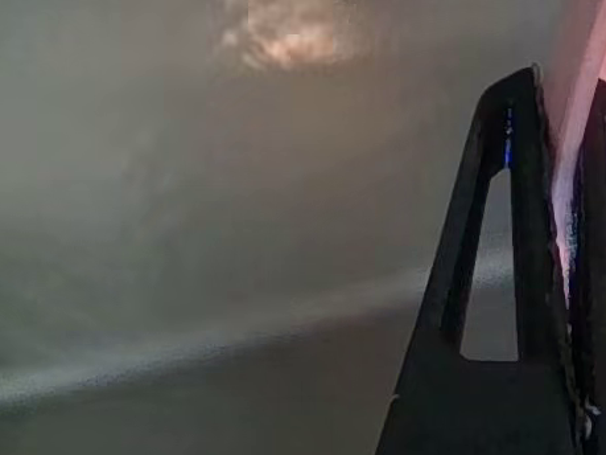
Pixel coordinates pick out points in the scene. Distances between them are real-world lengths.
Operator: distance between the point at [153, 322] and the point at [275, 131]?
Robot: About 3.6 in.
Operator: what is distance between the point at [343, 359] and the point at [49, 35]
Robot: About 6.7 in.
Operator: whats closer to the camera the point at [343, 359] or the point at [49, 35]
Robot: The point at [49, 35].
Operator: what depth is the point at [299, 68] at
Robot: About 13.7 in.
